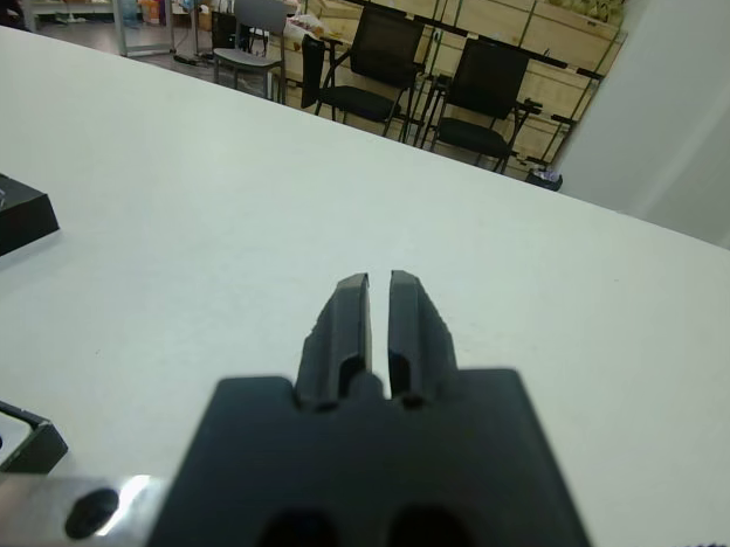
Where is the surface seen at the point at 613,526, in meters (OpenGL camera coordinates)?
(0.113, -0.115, -0.145)

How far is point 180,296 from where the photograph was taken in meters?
0.21

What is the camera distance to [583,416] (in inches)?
7.68

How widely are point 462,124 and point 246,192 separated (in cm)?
215.0

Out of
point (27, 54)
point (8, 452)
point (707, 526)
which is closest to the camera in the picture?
point (8, 452)

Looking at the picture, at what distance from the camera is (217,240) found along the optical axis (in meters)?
0.26

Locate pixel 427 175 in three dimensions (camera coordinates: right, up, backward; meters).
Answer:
(0.086, 0.133, -0.480)

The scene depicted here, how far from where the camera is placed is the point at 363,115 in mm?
2059

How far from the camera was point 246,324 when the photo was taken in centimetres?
20.1

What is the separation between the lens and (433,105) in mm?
2255

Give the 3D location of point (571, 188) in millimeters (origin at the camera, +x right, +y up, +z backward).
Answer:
(1289, 529, -2153)

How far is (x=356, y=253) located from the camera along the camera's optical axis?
0.943ft

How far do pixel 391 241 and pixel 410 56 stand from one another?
220.0cm

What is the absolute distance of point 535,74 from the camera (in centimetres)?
206.1

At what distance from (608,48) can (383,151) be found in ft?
7.28

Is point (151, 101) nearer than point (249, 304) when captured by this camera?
No

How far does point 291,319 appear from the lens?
0.695 ft

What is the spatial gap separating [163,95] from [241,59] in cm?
192.3

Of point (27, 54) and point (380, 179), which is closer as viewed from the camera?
point (380, 179)

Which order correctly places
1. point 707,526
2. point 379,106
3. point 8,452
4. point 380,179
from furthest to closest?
point 379,106 → point 380,179 → point 707,526 → point 8,452

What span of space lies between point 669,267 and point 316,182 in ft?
1.43

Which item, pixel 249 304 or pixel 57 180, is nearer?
pixel 249 304

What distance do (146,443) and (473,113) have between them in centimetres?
246.9
